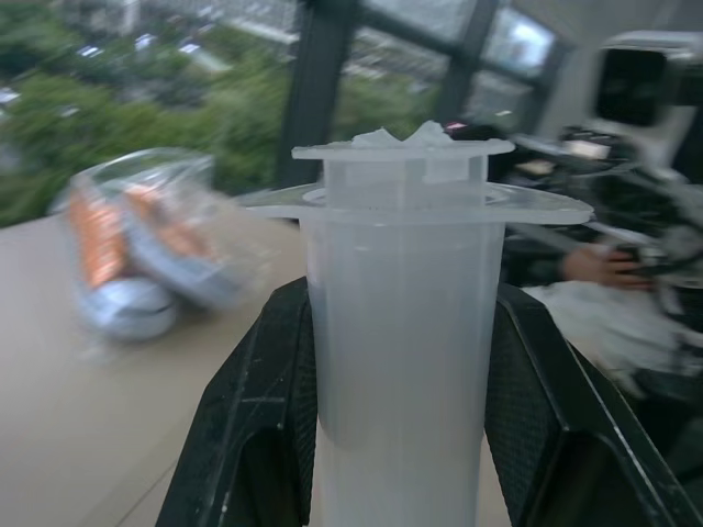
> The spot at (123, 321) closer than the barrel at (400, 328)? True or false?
False
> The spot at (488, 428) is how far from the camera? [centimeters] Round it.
8cm
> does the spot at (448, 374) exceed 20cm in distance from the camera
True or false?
False
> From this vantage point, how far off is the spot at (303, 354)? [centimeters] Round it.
7cm
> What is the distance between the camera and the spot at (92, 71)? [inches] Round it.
37in
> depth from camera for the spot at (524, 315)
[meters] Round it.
0.08m
